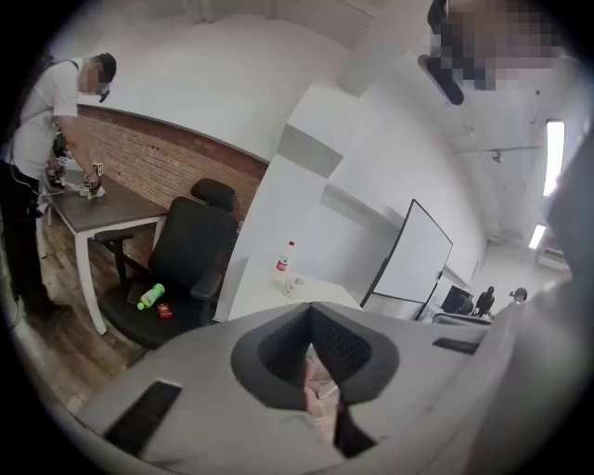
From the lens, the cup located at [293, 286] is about 67.8 centimeters away.
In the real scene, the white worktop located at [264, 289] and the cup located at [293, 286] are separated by 15.5 centimeters, point to point.
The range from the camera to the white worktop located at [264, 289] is 67.8 centimeters.
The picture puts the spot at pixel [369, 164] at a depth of 103.2 centimeters.
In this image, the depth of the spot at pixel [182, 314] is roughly 58.2 centimeters.
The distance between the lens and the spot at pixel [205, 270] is 79.3 centimeters.
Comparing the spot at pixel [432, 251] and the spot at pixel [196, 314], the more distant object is the spot at pixel [432, 251].
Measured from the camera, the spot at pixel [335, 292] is 100.4 centimeters away.
